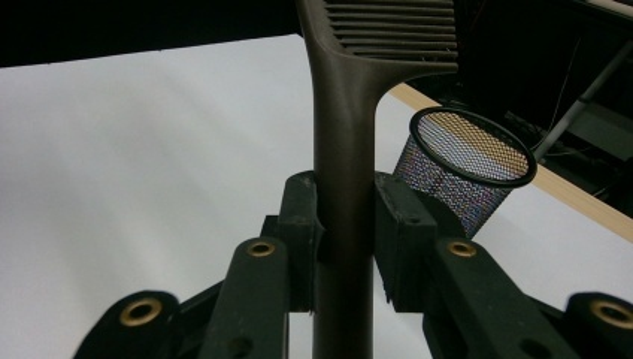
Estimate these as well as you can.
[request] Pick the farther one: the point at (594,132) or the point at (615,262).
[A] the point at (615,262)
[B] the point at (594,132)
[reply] B
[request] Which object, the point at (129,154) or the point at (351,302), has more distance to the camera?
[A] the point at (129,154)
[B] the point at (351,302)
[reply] A
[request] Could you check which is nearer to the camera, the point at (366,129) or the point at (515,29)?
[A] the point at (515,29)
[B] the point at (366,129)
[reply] B
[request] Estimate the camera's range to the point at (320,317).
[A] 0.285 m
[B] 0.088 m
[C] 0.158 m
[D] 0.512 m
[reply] B
